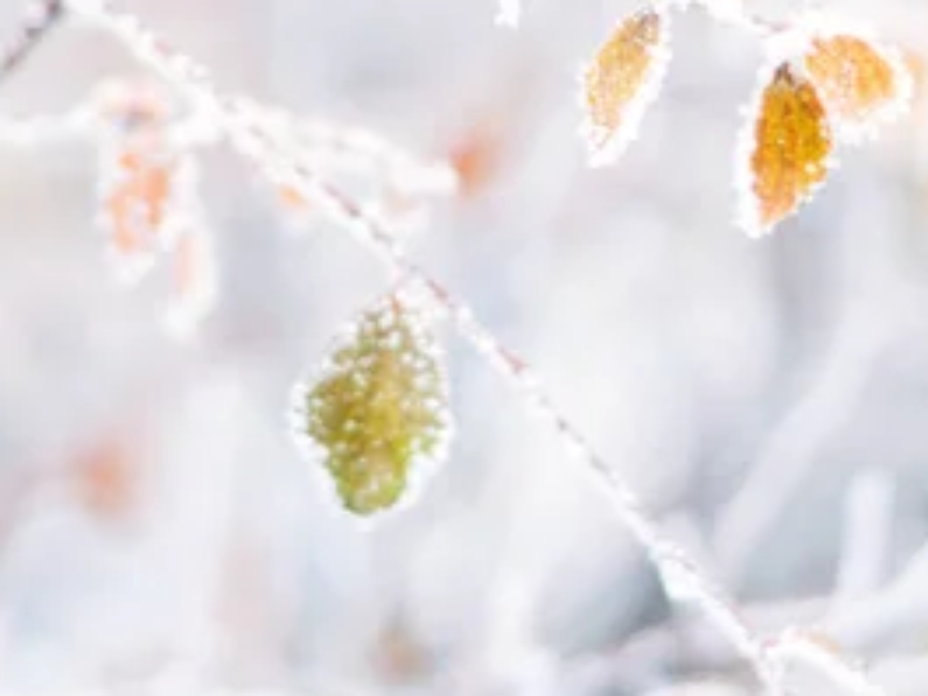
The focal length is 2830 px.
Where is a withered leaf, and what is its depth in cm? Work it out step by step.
Pixel: (782, 152)
Endpoints: (765, 232), (800, 78)
Apparent size = √((800 - 765)² + (232 - 78)²) = 158 px
True size ≈ 1.9 cm
Depth = focal length · true size / apparent size = 2830 · 1.9 / 158 = 34.0 cm
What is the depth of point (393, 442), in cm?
36.9
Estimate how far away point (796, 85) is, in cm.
33.9
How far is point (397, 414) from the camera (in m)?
0.370
